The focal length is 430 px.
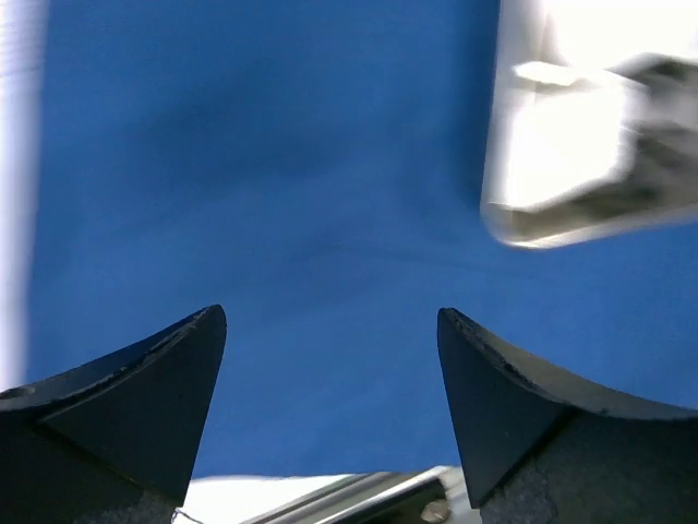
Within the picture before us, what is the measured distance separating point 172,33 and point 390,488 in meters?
0.36

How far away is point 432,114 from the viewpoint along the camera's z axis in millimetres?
223

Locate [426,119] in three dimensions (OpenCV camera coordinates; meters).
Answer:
(0.042, -0.077, 0.224)

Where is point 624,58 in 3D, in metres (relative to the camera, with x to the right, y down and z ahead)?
(0.150, -0.112, 0.229)

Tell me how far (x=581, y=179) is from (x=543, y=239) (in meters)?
0.04

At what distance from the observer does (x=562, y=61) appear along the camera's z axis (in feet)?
0.72

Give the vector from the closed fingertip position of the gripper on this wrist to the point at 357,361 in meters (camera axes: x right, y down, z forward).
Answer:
(0.012, 0.047, 0.140)

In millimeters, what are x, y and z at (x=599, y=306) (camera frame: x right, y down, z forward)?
(194, 30, 327)

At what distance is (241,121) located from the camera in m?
0.20

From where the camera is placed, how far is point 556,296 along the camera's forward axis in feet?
1.02

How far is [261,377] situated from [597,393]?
8.89 inches

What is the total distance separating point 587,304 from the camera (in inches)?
12.71

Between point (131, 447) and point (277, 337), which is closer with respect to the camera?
point (131, 447)

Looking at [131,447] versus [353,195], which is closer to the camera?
[131,447]

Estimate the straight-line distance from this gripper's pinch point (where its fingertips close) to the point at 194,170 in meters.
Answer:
0.11

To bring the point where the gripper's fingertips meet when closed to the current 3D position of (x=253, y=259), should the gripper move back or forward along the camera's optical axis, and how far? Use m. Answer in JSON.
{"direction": "forward", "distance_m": 0.085}

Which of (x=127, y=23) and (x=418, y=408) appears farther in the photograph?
(x=418, y=408)

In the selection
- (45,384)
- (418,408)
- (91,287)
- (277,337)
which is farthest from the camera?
(418,408)

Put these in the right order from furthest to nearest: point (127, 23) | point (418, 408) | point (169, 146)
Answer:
point (418, 408)
point (169, 146)
point (127, 23)

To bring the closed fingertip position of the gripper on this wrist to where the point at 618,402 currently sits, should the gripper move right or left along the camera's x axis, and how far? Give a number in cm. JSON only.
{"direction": "right", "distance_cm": 5.0}

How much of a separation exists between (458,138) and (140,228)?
17.2 cm

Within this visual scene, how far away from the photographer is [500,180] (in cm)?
25.0

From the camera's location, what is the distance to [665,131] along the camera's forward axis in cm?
25.6

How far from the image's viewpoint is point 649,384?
1.303 feet

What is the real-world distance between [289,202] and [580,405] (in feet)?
0.59

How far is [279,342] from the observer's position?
26.5cm

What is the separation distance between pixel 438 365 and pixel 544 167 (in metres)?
0.15
